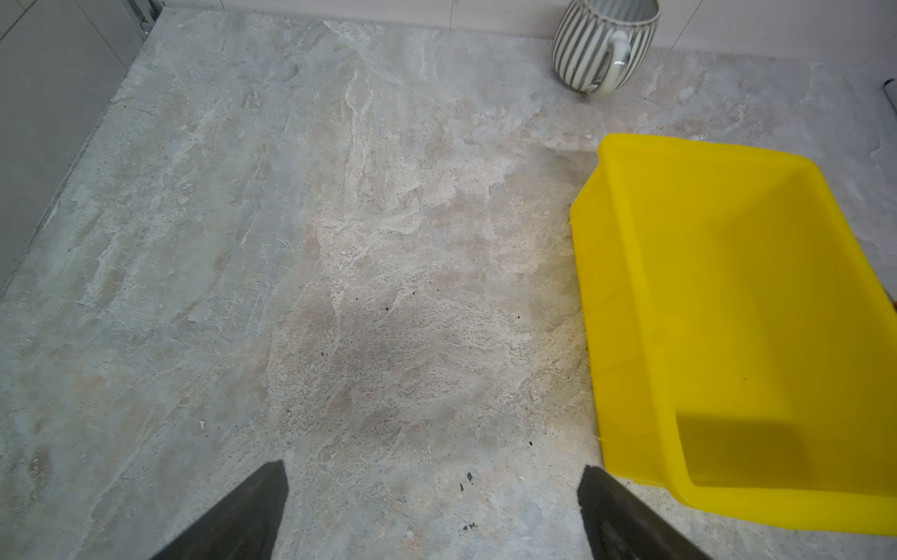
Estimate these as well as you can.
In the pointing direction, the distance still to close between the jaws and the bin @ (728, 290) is eighteen centimetres.
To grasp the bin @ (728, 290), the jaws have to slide right.
